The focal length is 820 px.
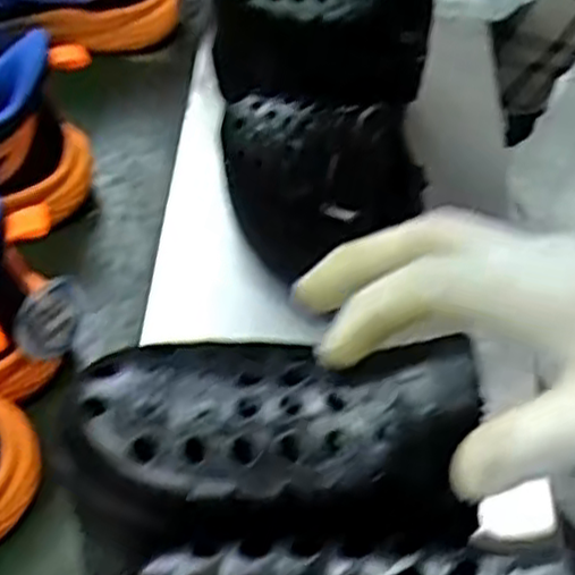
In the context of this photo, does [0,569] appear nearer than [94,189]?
Yes

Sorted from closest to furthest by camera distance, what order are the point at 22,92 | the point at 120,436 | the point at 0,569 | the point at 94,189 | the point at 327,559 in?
the point at 327,559 < the point at 120,436 < the point at 0,569 < the point at 22,92 < the point at 94,189

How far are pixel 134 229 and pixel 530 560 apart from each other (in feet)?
1.396

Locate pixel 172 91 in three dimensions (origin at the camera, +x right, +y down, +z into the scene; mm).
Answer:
(-97, -167, 710)

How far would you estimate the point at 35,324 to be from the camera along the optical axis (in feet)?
1.517

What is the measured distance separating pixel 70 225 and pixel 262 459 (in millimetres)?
386

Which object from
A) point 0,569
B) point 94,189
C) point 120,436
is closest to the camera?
point 120,436

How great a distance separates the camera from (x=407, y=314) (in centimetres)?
26.3

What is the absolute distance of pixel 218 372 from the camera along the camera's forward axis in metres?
0.289

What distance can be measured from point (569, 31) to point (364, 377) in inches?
32.70

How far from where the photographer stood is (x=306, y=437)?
0.262 m

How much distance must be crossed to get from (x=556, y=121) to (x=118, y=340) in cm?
56.1

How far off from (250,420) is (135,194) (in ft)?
1.240

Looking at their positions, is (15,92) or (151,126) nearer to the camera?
(15,92)

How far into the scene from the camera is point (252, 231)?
1.777 ft

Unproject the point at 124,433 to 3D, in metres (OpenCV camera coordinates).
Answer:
(-0.053, 0.048, 0.269)

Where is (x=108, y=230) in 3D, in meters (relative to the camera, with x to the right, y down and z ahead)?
(-0.128, -0.040, 0.597)

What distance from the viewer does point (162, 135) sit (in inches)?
25.94

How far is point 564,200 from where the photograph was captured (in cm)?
87.8

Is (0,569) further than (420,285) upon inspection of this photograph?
Yes

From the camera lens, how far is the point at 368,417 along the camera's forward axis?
10.27 inches

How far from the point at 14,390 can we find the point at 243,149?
197mm

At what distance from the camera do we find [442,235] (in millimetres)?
291
